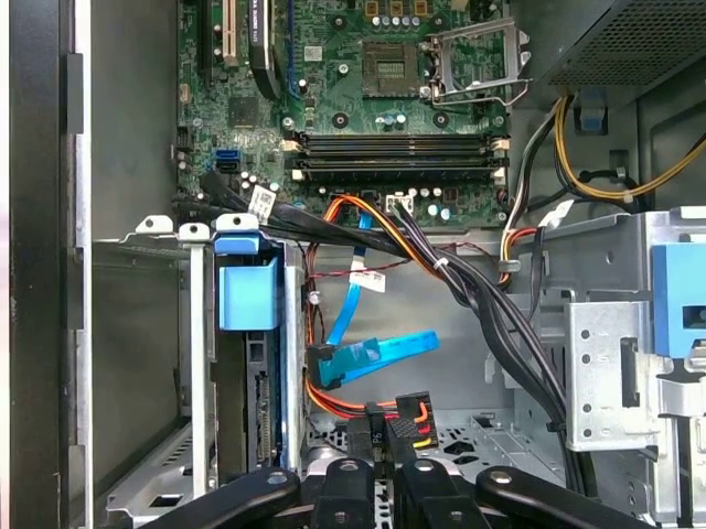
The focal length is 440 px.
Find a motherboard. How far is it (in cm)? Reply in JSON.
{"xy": [307, 105], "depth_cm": 32.1}
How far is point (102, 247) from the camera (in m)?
0.204
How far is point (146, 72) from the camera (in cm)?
26.6
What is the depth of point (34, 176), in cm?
16.2
